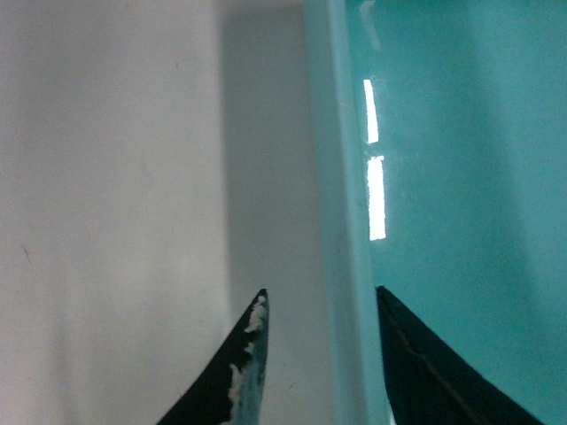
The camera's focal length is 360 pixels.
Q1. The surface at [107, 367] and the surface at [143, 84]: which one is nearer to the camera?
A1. The surface at [107, 367]

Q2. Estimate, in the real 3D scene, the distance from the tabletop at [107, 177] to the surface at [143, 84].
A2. 48 mm

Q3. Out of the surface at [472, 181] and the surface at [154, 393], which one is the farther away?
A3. The surface at [472, 181]

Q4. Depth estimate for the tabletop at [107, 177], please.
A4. 162 mm

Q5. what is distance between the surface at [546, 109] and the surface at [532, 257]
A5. 76 mm

